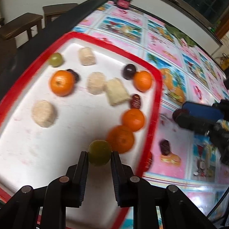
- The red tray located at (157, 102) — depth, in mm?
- 209 mm
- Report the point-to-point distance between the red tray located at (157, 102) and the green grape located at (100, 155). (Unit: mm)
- 142 mm
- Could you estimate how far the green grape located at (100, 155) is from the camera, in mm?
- 111 mm
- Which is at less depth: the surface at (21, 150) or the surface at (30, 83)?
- The surface at (21, 150)
